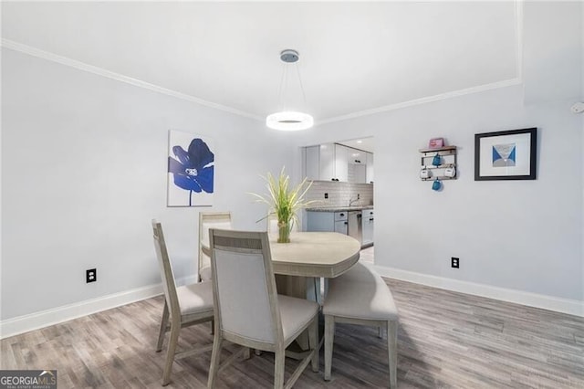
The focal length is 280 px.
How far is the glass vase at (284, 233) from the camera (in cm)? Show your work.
Edges: (283, 221), (283, 243)
True size ≈ 18.2 cm
Size in the image = 243 - 221 = 22 px
Distance from the camera = focal length * true size / size in the image = 280 * 18.2 / 22 = 231.6 cm
